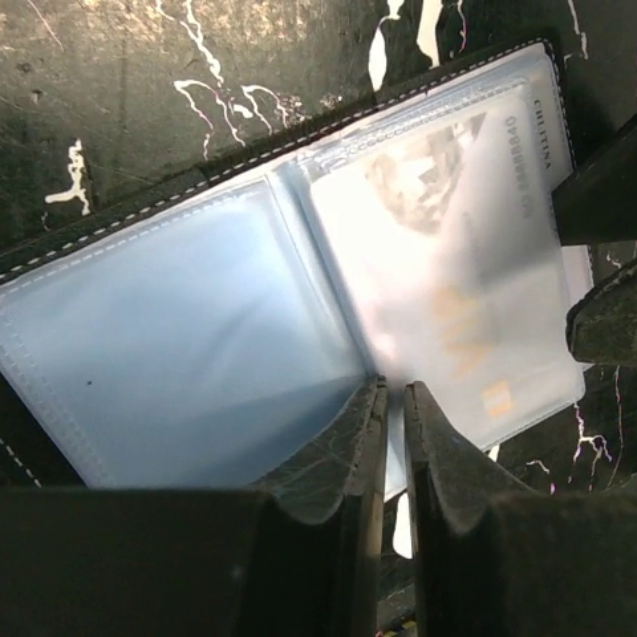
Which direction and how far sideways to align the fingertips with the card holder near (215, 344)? 36 millimetres to the left
